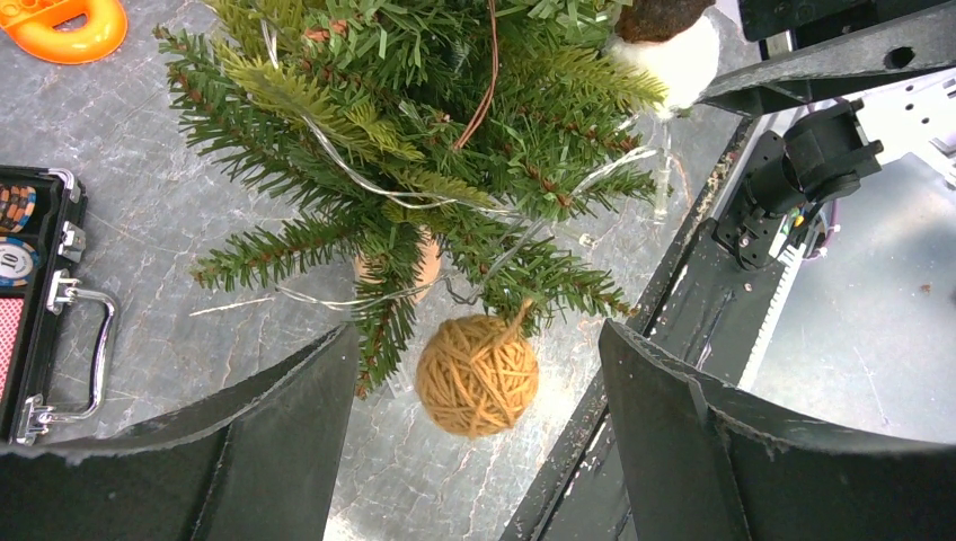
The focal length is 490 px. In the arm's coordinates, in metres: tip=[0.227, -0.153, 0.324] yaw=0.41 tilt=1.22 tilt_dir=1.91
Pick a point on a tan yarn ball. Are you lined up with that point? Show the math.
Tan yarn ball: pixel (476, 378)
Going straight down, the gripper lands at: (455, 357)
Error right in the image ≈ 0.009 m
Error up in the image ≈ -0.007 m
Image right, in the arm's axes = (cos(yaw), sin(yaw)) = (cos(0.41), sin(0.41)) = (0.917, 0.399)
Image up, in the arm's axes = (-sin(yaw), cos(yaw)) = (-0.399, 0.917)
Move = error right × image right + error up × image up = 0.009 × (0.917, 0.399) + (-0.007) × (-0.399, 0.917) = (0.011, -0.003) m
Goal = tip + move = (0.227, -0.153) + (0.011, -0.003) = (0.238, -0.156) m
Length of the move = √(0.011² + (-0.003)²) = 0.011 m
Lined up (within 0.02 m)? 0.011 < 0.02, so yes
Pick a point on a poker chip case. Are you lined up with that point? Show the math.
Poker chip case: pixel (41, 192)
Going straight down, the gripper lands at: (455, 357)
Error right in the image ≈ -0.307 m
Error up in the image ≈ 0.156 m
Image right, in the arm's axes = (cos(yaw), sin(yaw)) = (cos(0.41), sin(0.41)) = (0.917, 0.399)
Image up, in the arm's axes = (-sin(yaw), cos(yaw)) = (-0.399, 0.917)
Move = error right × image right + error up × image up = -0.307 × (0.917, 0.399) + 0.156 × (-0.399, 0.917) = (-0.344, 0.021) m
Goal = tip + move = (0.227, -0.153) + (-0.344, 0.021) = (-0.117, -0.132) m
Length of the move = √((-0.344)² + 0.021²) = 0.345 m
Lined up (within 0.02 m)? 0.345 ≥ 0.02, so no
